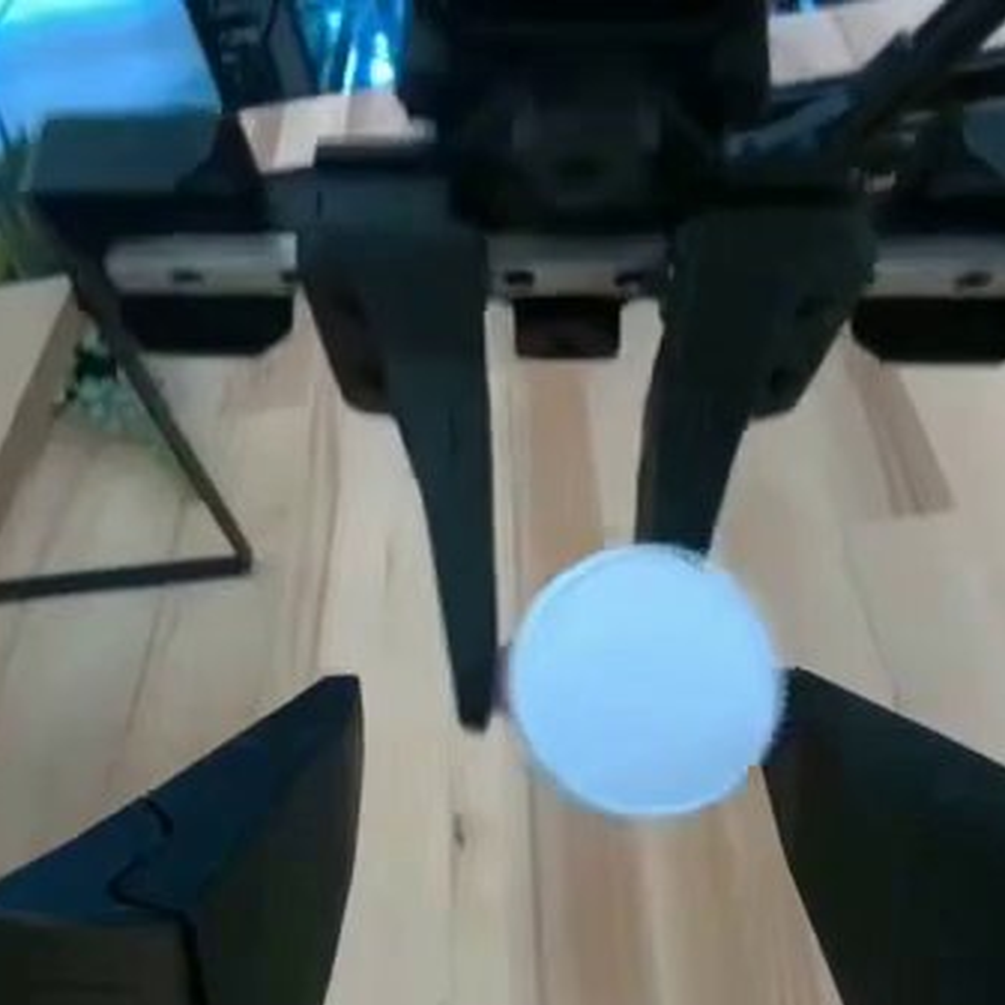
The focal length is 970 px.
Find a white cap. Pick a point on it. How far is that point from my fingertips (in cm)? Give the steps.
Where the fingertips would meet: pixel (560, 717), depth ~ 11.0 cm
White cap: pixel (644, 659), depth ~ 9.2 cm
Forward = object depth - fingertip depth = 9.2 - 11.0 = -1.8 cm
Right of the fingertips ~ 0.6 cm
Down from the fingertips ~ -0.9 cm
Total distance = sqrt(forward**2 + right**2 + down**2) = sqrt((-1.8)**2 + 0.6**2 + (-0.9)**2) = 2.1 cm
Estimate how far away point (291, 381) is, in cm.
47.1
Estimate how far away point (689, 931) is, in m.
0.286
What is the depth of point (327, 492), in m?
0.423
